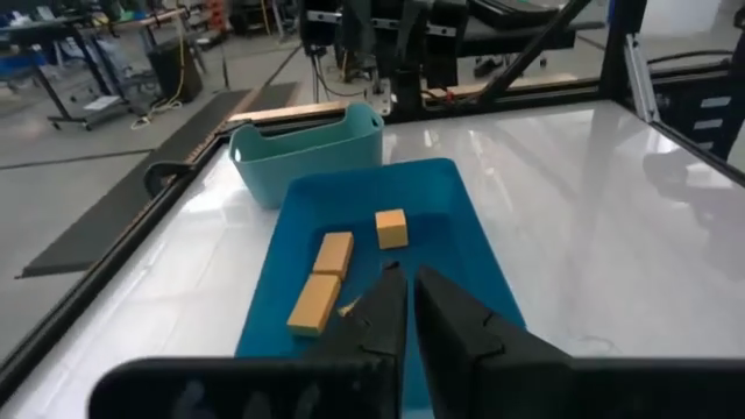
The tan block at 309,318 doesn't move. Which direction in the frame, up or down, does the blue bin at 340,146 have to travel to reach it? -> down
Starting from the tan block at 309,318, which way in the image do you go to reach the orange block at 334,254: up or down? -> up
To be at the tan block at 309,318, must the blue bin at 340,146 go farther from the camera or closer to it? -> closer
